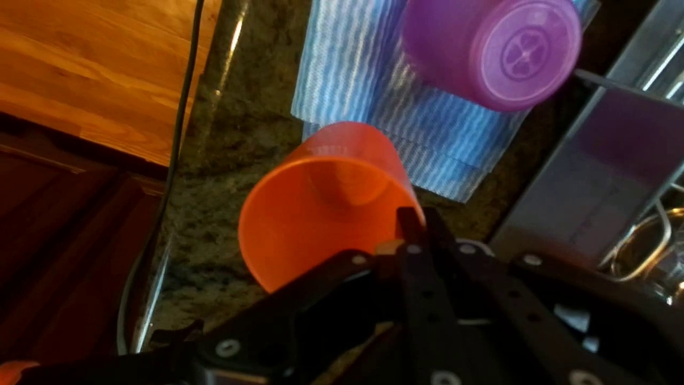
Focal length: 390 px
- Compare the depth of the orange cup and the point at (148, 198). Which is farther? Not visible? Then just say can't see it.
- the point at (148, 198)
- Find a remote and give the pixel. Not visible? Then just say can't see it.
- can't see it
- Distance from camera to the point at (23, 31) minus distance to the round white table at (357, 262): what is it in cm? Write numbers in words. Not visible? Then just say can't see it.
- can't see it
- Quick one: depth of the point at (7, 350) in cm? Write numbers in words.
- sixty-five centimetres
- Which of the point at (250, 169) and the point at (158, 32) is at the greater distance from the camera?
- the point at (158, 32)
